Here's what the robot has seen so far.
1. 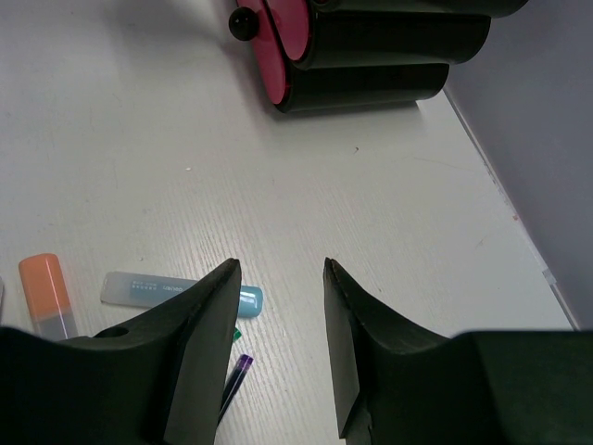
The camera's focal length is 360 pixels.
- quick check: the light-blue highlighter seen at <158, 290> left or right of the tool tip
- left
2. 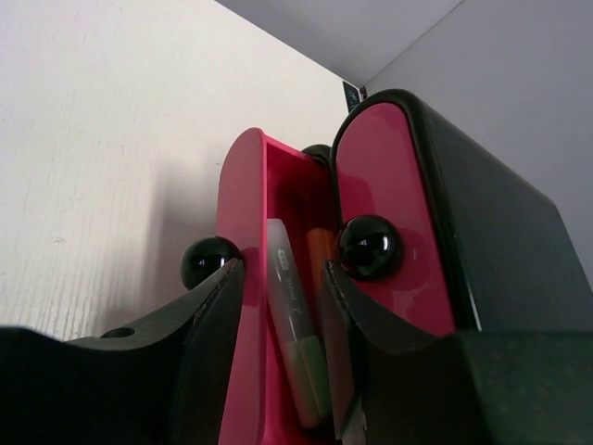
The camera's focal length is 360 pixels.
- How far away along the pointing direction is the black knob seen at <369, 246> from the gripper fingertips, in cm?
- 1.2 centimetres
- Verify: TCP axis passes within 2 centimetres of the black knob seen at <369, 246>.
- no
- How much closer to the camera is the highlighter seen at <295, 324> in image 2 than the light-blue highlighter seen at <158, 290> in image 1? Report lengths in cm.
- 8.1 centimetres
